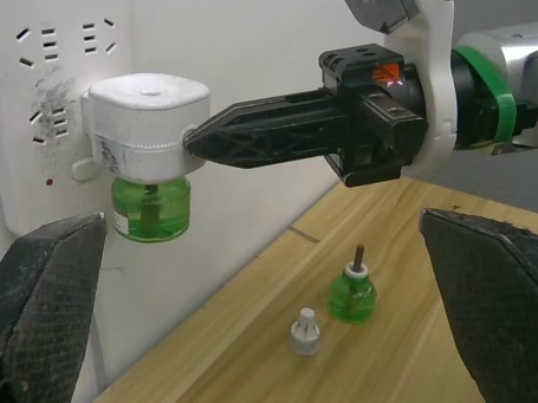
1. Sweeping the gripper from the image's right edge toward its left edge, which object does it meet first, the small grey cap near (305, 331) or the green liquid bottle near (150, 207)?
the small grey cap
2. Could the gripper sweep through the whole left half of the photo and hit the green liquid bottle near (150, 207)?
yes
